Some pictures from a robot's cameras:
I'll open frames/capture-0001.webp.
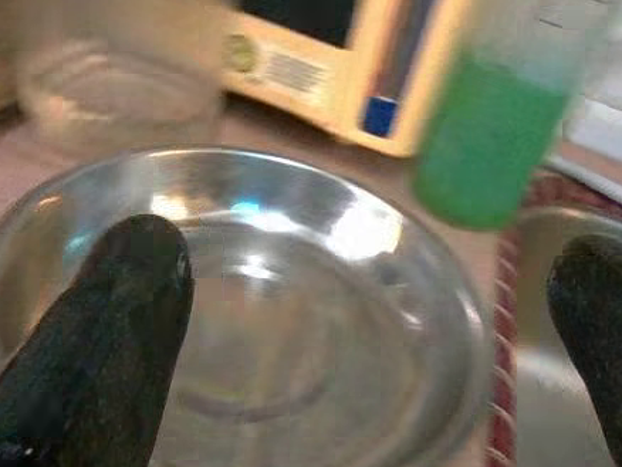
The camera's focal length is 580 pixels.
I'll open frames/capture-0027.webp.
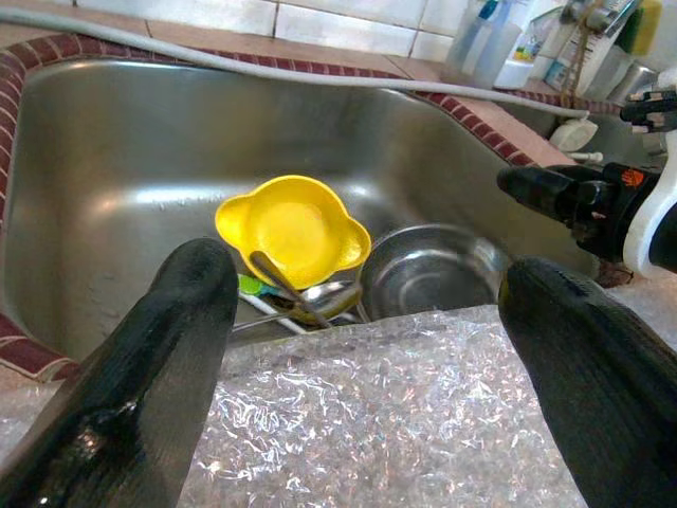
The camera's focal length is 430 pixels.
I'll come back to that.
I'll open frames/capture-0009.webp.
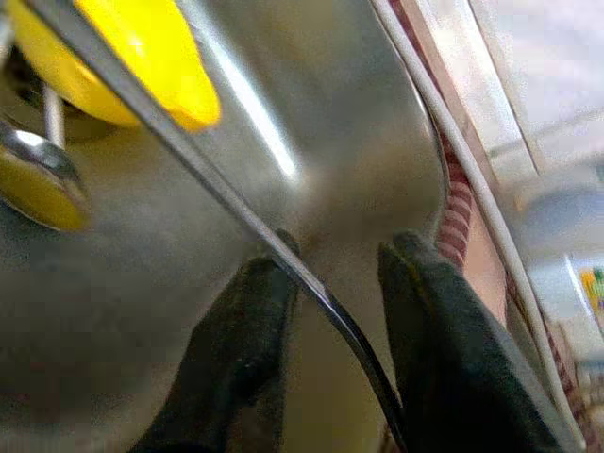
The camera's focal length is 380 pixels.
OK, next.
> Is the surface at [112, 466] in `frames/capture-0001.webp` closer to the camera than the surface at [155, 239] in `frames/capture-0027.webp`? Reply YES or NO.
YES
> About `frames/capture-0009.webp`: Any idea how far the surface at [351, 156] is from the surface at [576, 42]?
19.8 cm
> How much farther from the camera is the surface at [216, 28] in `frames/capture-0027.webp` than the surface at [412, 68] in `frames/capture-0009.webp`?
17.7 cm
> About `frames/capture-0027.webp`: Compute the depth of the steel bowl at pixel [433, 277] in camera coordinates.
43.5 cm
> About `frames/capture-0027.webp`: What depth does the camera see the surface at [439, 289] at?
42.9 cm
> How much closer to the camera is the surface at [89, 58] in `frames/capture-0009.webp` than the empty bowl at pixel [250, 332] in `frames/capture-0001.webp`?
14.5 cm
